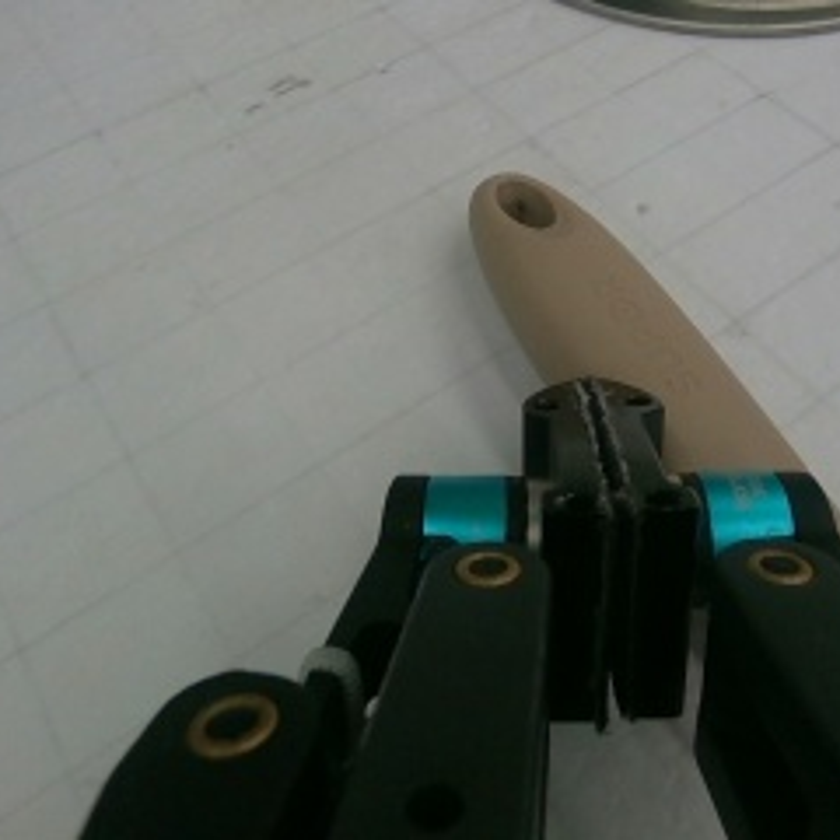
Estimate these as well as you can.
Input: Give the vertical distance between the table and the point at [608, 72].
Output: 0.0 centimeters
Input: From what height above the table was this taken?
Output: 10.5 centimeters
